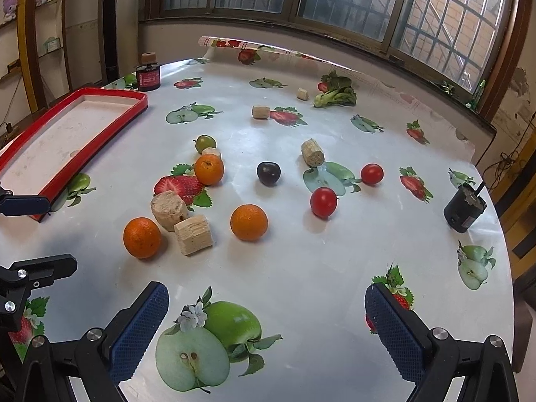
### Would 'it's to the left of the small red fruit at (324, 198)' be a correct hint for locating the green fruit at (192, 359) in this photo?
1. no
2. yes
2. yes

### In a left-right flipped copy of this picture, which side would the small red fruit at (324, 198) be on relative to the green fruit at (192, 359), left or right?
1. left
2. right
1. left

### Suppose a cable pulls the small red fruit at (324, 198) and the green fruit at (192, 359) toward the lens at the same speed. Does the small red fruit at (324, 198) arrive first?
1. yes
2. no
2. no

### Moving straight at a fixed speed, which of the green fruit at (192, 359) or the small red fruit at (324, 198) would take the camera fewer seconds to touch?
1. the green fruit
2. the small red fruit
1. the green fruit

